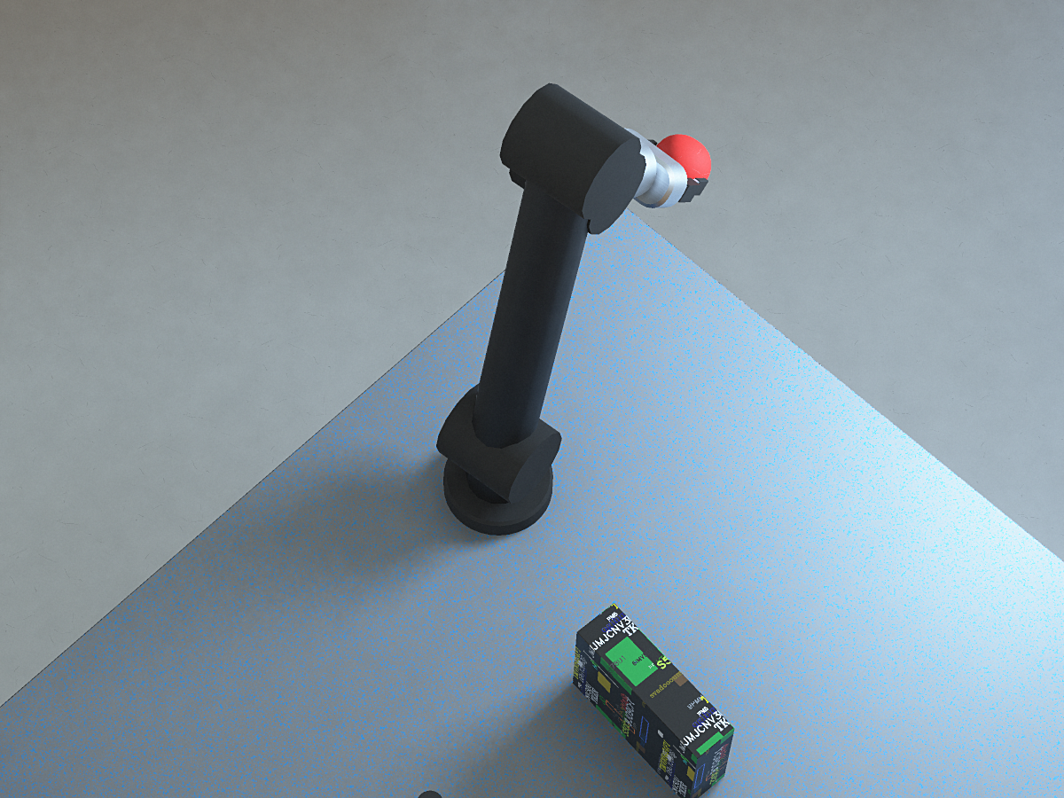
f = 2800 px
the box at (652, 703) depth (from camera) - 3.33 meters.
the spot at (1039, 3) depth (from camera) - 5.18 meters.
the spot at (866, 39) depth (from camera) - 5.14 meters.
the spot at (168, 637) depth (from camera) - 3.53 meters.
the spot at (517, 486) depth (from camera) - 3.50 meters.
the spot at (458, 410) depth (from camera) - 3.50 meters.
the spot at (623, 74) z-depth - 5.09 meters.
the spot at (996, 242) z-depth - 4.93 meters.
